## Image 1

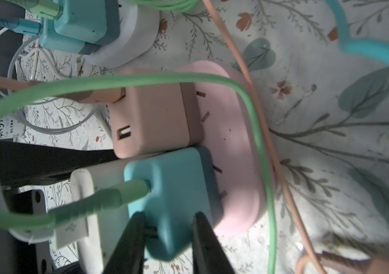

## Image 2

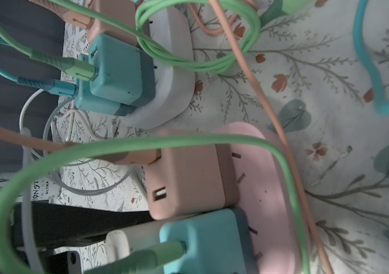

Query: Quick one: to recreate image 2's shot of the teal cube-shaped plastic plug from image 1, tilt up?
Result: yes
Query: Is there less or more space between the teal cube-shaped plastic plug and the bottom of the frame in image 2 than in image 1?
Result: less
